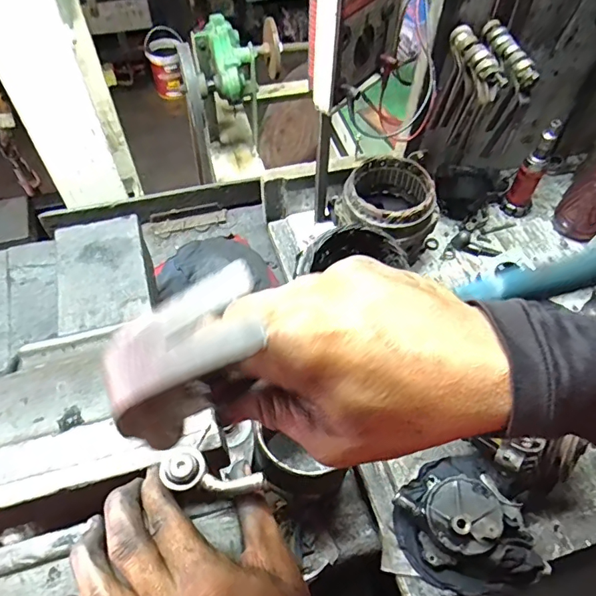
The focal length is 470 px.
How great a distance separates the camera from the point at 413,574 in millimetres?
477

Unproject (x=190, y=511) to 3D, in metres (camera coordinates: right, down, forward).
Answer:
(-0.068, 0.136, 0.288)

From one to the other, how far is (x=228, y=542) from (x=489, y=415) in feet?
0.612

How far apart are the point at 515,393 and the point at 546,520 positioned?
45.0 cm

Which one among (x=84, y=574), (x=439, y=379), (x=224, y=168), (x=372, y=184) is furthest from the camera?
(x=224, y=168)

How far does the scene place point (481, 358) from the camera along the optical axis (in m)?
0.179

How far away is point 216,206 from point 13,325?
0.361m

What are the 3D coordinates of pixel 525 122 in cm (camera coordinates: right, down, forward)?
(37.2, -28.2, 79.0)

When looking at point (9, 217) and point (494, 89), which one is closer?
point (494, 89)

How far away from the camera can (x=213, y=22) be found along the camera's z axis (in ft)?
3.030

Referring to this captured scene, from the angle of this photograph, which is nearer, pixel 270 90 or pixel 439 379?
pixel 439 379

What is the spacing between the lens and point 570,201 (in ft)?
2.416

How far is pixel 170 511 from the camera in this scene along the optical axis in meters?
0.260

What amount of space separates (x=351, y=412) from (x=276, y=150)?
1.895 metres

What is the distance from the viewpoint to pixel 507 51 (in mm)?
596

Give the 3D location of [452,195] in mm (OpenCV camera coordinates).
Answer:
(250, -162, 774)

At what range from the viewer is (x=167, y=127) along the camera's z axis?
224.3 centimetres

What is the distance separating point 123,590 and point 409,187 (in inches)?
24.49

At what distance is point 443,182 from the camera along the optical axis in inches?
30.44

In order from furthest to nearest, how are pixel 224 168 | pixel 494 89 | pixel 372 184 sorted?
pixel 224 168 → pixel 372 184 → pixel 494 89

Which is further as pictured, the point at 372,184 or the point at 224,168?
the point at 224,168

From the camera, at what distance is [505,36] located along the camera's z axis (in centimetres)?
59.5

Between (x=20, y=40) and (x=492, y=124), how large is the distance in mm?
639
